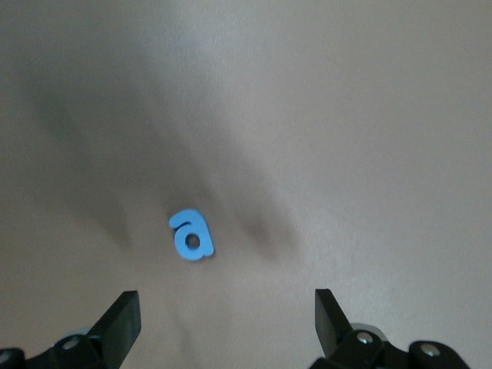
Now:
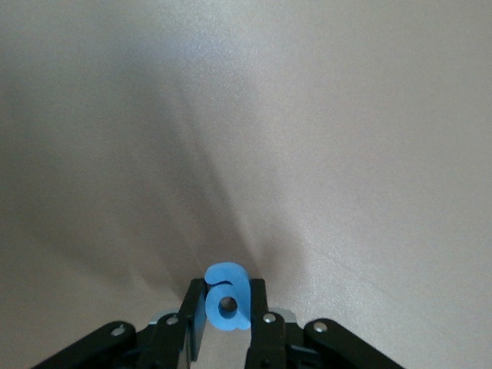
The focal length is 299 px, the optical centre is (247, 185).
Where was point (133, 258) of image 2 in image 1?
[139, 205]
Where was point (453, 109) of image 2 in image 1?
[380, 68]
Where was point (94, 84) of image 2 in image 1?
[97, 73]
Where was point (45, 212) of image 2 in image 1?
[69, 176]
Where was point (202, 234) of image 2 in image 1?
[191, 182]
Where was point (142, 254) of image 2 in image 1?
[146, 201]
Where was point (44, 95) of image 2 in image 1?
[60, 86]
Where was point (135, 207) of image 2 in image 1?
[138, 166]
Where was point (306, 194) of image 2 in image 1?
[269, 144]
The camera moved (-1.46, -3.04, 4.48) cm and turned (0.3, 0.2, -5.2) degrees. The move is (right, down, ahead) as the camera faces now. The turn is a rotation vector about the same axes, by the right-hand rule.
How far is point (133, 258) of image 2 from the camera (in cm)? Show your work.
In image 1: (139, 205)
Lens distortion: small
Corrected for the turn = (139, 205) rotated by (-0.3, -0.2, 5.2) degrees = (136, 197)
Parallax in y = 197 − 258 = -61 px
Pixels from centre = 197 − 185 = 12 px
Depth = (focal length × move down − pixels from centre × move ahead) / parallax = (299 × (-3.04) − 12 × 4.48) / (-61) = (-908.96 − 53.76) / (-61) = -962.72 / (-61) = 15.8 cm
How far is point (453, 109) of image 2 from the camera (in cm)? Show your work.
In image 1: (380, 68)
Lens distortion: small
Corrected for the turn = (380, 68) rotated by (-0.3, -0.2, 5.2) degrees = (388, 82)
Parallax in x = 388 − 453 = -65 px
Pixels from centre = 388 − 247 = 141 px
Depth = (focal length × move right − pixels from centre × move ahead) / parallax = (299 × (-1.46) − 141 × 4.48) / (-65) = (-436.54 − 631.68) / (-65) = -1068.22 / (-65) = 16.4 cm
